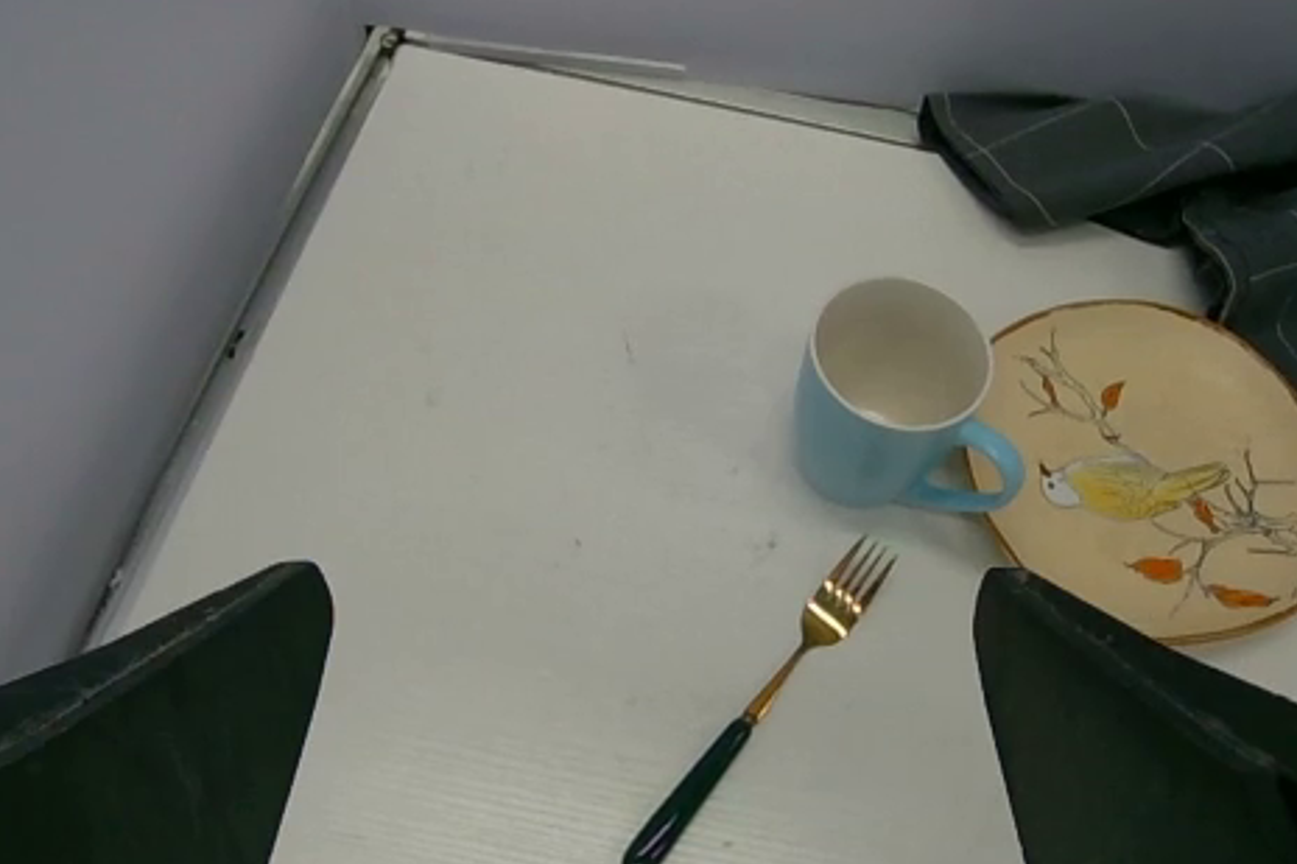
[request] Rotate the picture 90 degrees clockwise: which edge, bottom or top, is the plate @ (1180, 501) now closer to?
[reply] Bottom
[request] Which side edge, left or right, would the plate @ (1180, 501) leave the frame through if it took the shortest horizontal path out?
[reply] Right
